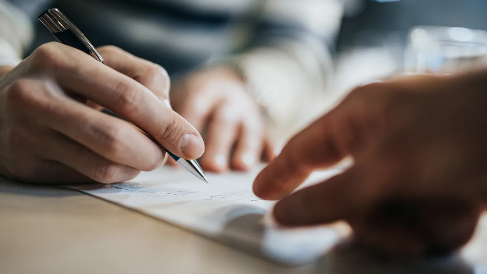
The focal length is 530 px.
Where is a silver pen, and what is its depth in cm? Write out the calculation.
Pixel: (85, 46)
Endpoints: (47, 11), (206, 182)
Size in pixels = sqrt((206 - 47)**2 + (182 - 11)**2) = 233 px
Actual size ~ 12.6 cm
Depth = focal length * actual size / size in pixels = 530 * 12.6 / 233 = 28.7 cm
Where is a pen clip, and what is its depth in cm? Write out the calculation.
Pixel: (66, 24)
Endpoints: (44, 12), (102, 58)
Size in pixels = sqrt((102 - 44)**2 + (58 - 12)**2) = 74 px
Actual size ~ 4.0 cm
Depth = focal length * actual size / size in pixels = 530 * 4.0 / 74 = 28.6 cm
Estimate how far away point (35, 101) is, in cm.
27.2
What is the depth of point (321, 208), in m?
0.214
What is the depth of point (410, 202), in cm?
20.9
